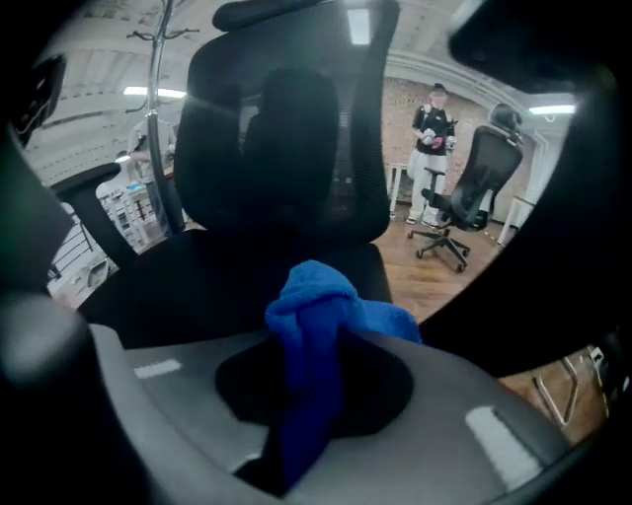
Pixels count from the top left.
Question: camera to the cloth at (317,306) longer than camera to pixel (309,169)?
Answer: no

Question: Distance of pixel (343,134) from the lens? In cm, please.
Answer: 17.4 cm

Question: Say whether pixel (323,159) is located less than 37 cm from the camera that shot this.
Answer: yes

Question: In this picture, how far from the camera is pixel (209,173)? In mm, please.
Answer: 224 mm

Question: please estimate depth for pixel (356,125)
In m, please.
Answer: 0.165 m

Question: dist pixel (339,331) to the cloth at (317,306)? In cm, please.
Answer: 2.2 cm

